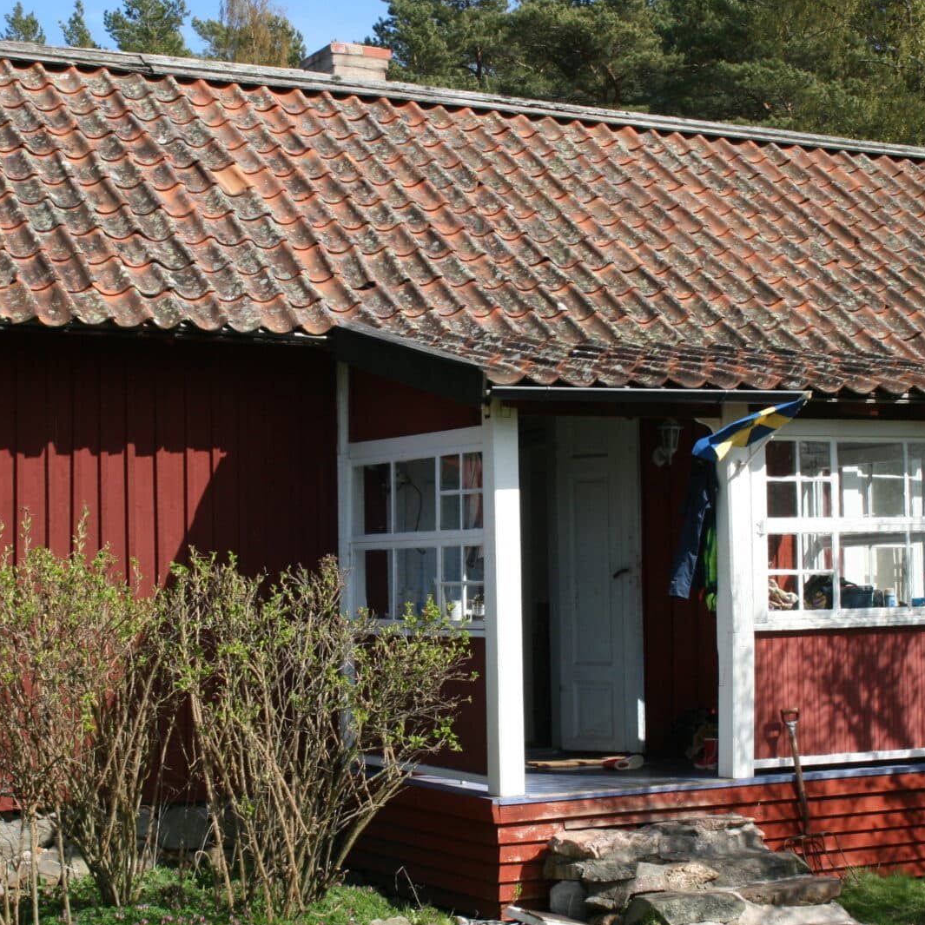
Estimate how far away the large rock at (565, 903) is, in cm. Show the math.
Edge pixels: (568, 880), (568, 918)
Physical size ≈ 20.9 cm
Apparent size = 918 − 880 = 38 px
Focal length ≈ 1610 px
Distance from the camera = focal length × physical size / apparent size = 1610 × 20.9 / 38 = 885.5 cm
